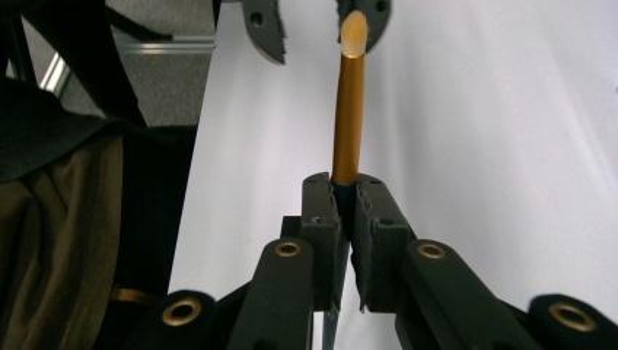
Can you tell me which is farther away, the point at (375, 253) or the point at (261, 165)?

The point at (261, 165).

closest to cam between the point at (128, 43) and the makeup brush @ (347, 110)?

The makeup brush @ (347, 110).

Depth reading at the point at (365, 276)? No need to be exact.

Roughly 3 inches.

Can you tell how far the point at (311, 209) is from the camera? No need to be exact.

Roughly 3 inches.

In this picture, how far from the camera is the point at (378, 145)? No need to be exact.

Roughly 9 inches.

